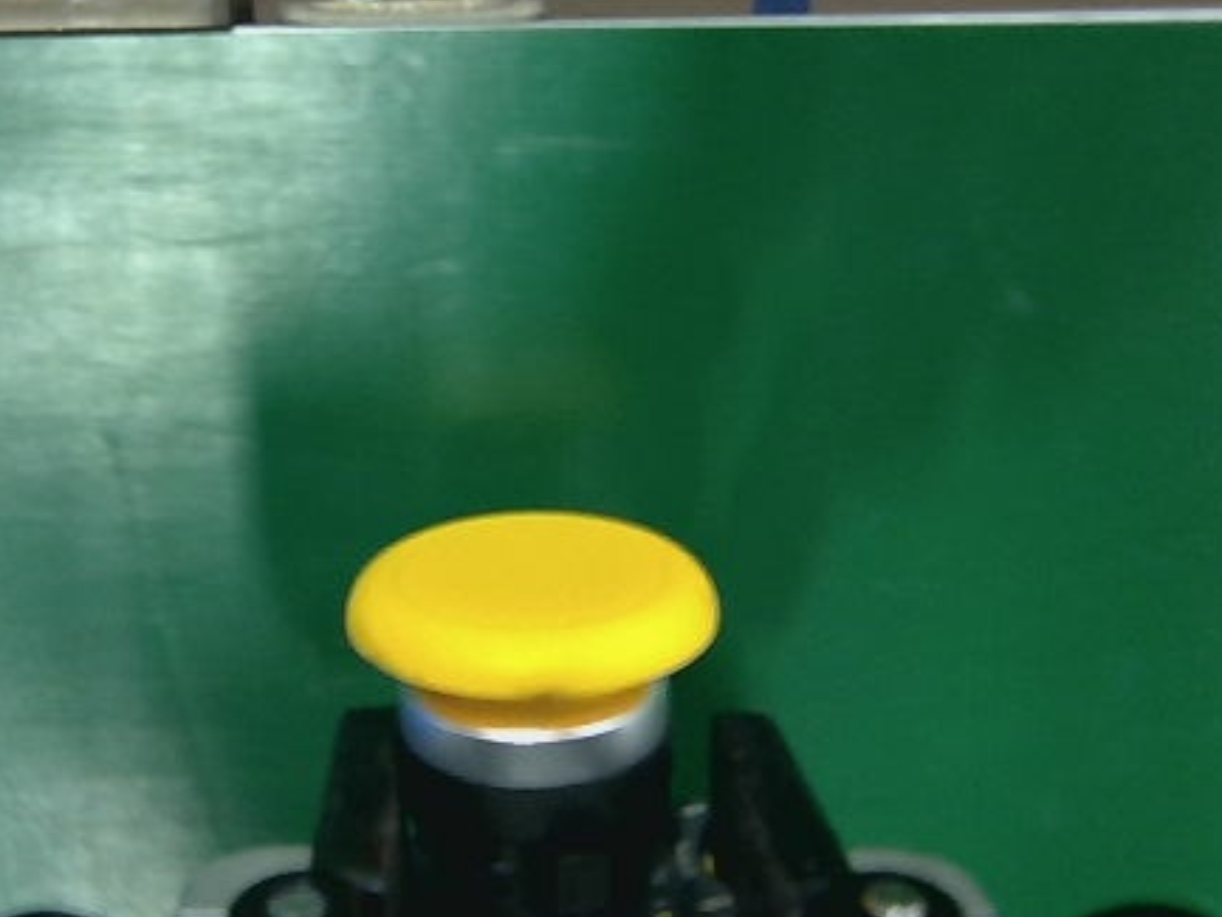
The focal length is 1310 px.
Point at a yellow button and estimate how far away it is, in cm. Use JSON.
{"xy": [529, 616], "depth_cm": 13.8}
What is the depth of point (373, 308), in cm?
17.3
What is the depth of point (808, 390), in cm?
17.7
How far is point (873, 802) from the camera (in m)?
0.189
